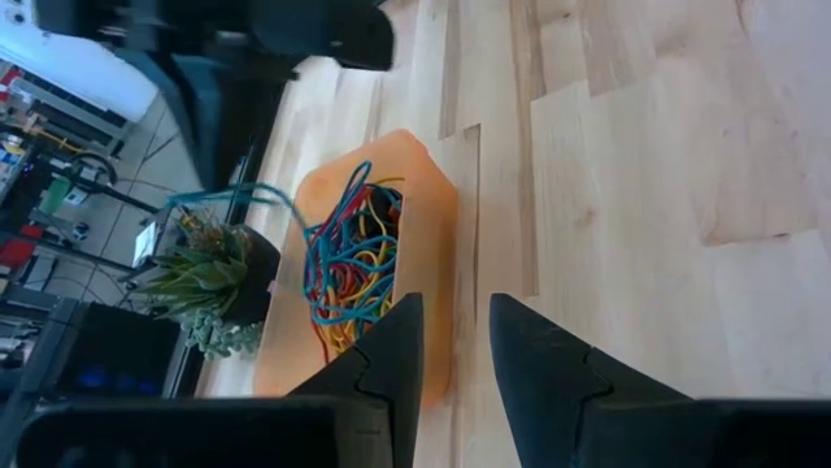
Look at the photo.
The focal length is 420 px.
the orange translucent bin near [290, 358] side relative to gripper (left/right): left
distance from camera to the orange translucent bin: 31.5 centimeters
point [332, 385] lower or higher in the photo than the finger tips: lower
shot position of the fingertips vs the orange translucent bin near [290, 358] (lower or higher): higher
